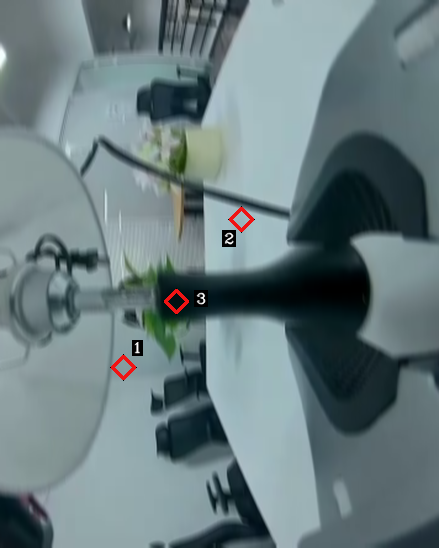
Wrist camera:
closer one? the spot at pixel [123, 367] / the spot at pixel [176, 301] The spot at pixel [176, 301] is closer to the camera.
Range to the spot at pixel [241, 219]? It's 11.7 in away.
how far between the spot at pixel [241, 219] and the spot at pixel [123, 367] I get 106.5 in.
